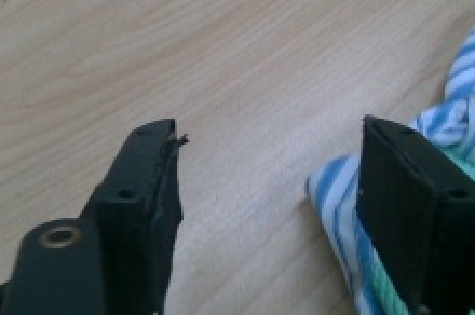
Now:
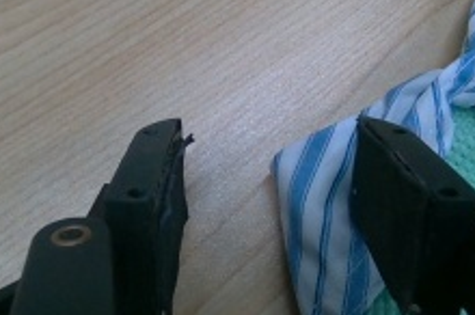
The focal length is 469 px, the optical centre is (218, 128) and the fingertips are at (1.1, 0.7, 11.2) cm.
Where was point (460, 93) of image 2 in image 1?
[439, 133]
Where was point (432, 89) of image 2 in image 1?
[417, 125]
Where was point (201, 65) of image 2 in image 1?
[251, 122]
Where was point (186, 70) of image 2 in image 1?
[240, 126]
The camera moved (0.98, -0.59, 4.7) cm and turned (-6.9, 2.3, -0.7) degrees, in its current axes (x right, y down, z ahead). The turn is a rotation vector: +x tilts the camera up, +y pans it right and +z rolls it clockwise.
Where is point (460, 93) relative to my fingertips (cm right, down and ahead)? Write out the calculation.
Match in image 1: (439, 133)
Lens distortion: small
With the camera's turn undone = (439, 133) rotated by (6.9, -2.3, 0.7) degrees = (418, 79)
Parallax in x = 418 − 460 = -42 px
Pixels from centre = 418 − 218 = 200 px
Depth = (focal length × move right − pixels from centre × move ahead) / parallax = (469 × 0.98 − 200 × 4.7) / (-42) = (459.62 − 940) / (-42) = -480.38 / (-42) = 11.4 cm
Right of the camera = (x − centre x) × depth / focal length = (460 − 218) × 11.4 / 469 = 5.9 cm
Down from the camera = (y − centre y) × depth / focal length = (93 − 128) × 11.4 / 469 = -0.9 cm
From the fingertips = (right, down, depth) − fingertips = (5.9, -0.9, 11.4) − (1.1, 0.7, 11.2) = (4.8, -1.6, 0.2) cm
Would the fingertips close on that exact spot? maybe
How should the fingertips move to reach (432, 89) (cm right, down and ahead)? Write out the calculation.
Match in image 1: (417, 125)
Lens distortion: small
With the camera's turn undone = (417, 125) rotated by (6.9, -2.3, 0.7) degrees = (397, 71)
Parallax in x = 397 − 432 = -35 px
Pixels from centre = 397 − 218 = 179 px
Depth = (focal length × move right − pixels from centre × move ahead) / parallax = (469 × 0.98 − 179 × 4.7) / (-35) = (459.62 − 841.3) / (-35) = -381.68 / (-35) = 10.9 cm
Right of the camera = (x − centre x) × depth / focal length = (432 − 218) × 10.9 / 469 = 5.0 cm
Down from the camera = (y − centre y) × depth / focal length = (89 − 128) × 10.9 / 469 = -0.9 cm
From the fingertips = (right, down, depth) − fingertips = (5.0, -0.9, 10.9) − (1.1, 0.7, 11.2) = (3.9, -1.6, -0.3) cm
Would the fingertips close on that exact spot? maybe
